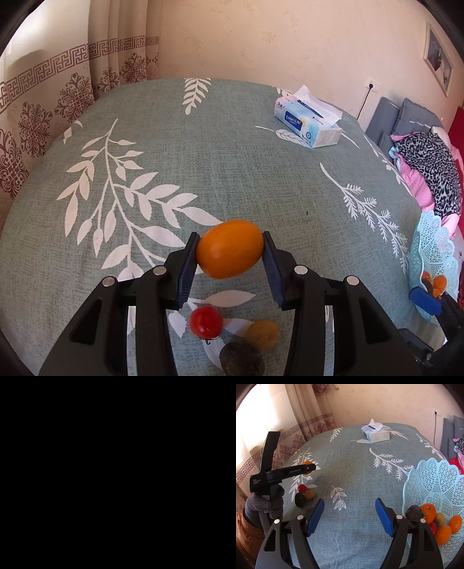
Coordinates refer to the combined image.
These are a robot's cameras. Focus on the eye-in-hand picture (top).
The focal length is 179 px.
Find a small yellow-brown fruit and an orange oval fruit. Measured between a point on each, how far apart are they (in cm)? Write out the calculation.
Small yellow-brown fruit: pixel (262, 334), depth ≈ 9.7 cm
Orange oval fruit: pixel (229, 248), depth ≈ 9.7 cm
Difference across the image ≈ 7.6 cm
Depth difference = 9.7 - 9.7 = 0.0 cm
Distance = √(difference across the image² + depth difference²) = √(7.6² + 0.0²) = 7.6 cm
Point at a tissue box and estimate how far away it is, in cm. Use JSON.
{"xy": [307, 124], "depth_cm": 28.2}
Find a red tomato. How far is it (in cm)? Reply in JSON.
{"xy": [206, 321], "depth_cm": 9.9}
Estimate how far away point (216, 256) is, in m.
0.10
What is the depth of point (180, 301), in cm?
6.6
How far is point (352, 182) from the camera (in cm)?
25.3
